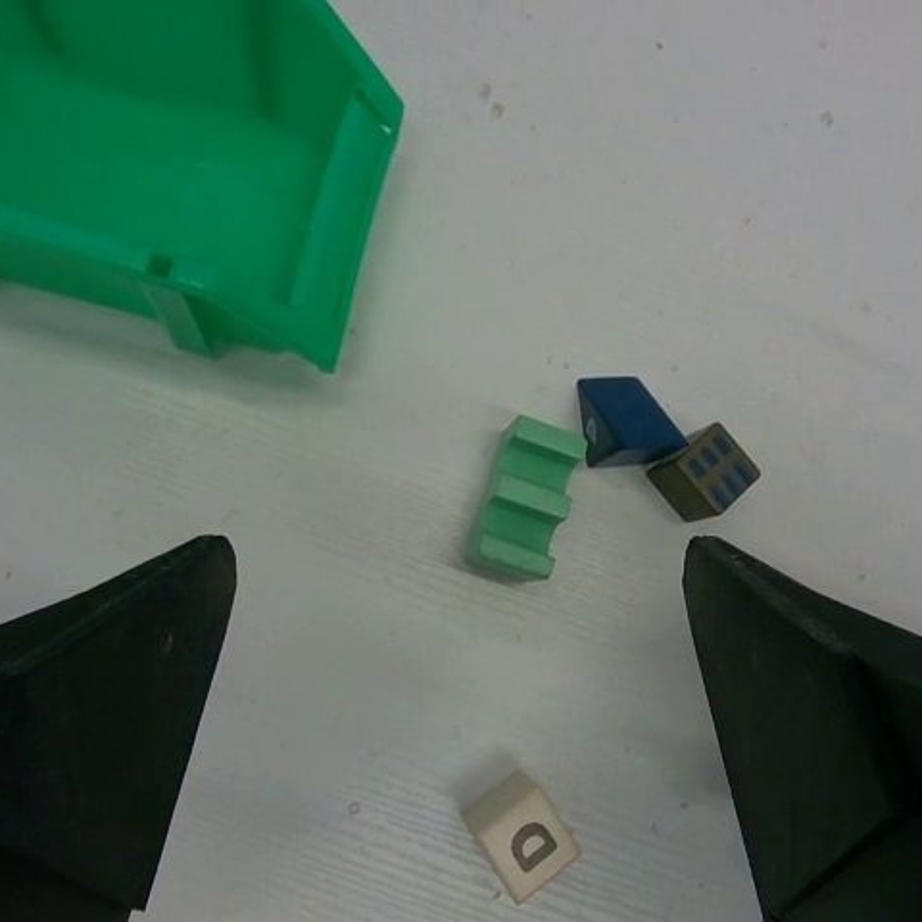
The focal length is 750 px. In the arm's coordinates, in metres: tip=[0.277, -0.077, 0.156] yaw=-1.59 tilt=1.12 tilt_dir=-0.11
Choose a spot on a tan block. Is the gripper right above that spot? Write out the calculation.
Tan block: pixel (529, 846)
Spot straight below the gripper: (388, 631)
Error right in the image ~ 0.050 m
Error up in the image ~ -0.077 m
Image right, in the arm's axes = (cos(yaw), sin(yaw)) = (cos(-1.59), sin(-1.59)) = (-0.019, -1.000)
Image up, in the arm's axes = (-sin(yaw), cos(yaw)) = (1.000, -0.019)
Move = error right * image right + error up * image up = 0.050 * (-0.019, -1.000) + (-0.077) * (1.000, -0.019) = (-0.078, -0.049) m
Goal = tip + move = (0.277, -0.077) + (-0.078, -0.049) = (0.199, -0.126) m
Distance to move = sqrt((-0.078)**2 + (-0.049)**2) = 0.092 m
Lined up (within 0.02 m)? 0.092 >= 0.02, so no
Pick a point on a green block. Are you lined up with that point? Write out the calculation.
Green block: pixel (525, 508)
Spot straight below the gripper: (388, 631)
Error right in the image ~ 0.049 m
Error up in the image ~ 0.046 m
Image right, in the arm's axes = (cos(yaw), sin(yaw)) = (cos(-1.59), sin(-1.59)) = (-0.019, -1.000)
Image up, in the arm's axes = (-sin(yaw), cos(yaw)) = (1.000, -0.019)
Move = error right * image right + error up * image up = 0.049 * (-0.019, -1.000) + 0.046 * (1.000, -0.019) = (0.045, -0.050) m
Goal = tip + move = (0.277, -0.077) + (0.045, -0.050) = (0.322, -0.127) m
Distance to move = sqrt(0.045**2 + (-0.050)**2) = 0.067 m
Lined up (within 0.02 m)? 0.067 >= 0.02, so no
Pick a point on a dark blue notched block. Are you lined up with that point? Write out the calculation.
Dark blue notched block: pixel (627, 427)
Spot straight below the gripper: (388, 631)
Error right in the image ~ 0.090 m
Error up in the image ~ 0.080 m
Image right, in the arm's axes = (cos(yaw), sin(yaw)) = (cos(-1.59), sin(-1.59)) = (-0.019, -1.000)
Image up, in the arm's axes = (-sin(yaw), cos(yaw)) = (1.000, -0.019)
Move = error right * image right + error up * image up = 0.090 * (-0.019, -1.000) + 0.080 * (1.000, -0.019) = (0.078, -0.092) m
Goal = tip + move = (0.277, -0.077) + (0.078, -0.092) = (0.355, -0.169) m
Distance to move = sqrt(0.078**2 + (-0.092)**2) = 0.121 m
Lined up (within 0.02 m)? 0.121 >= 0.02, so no
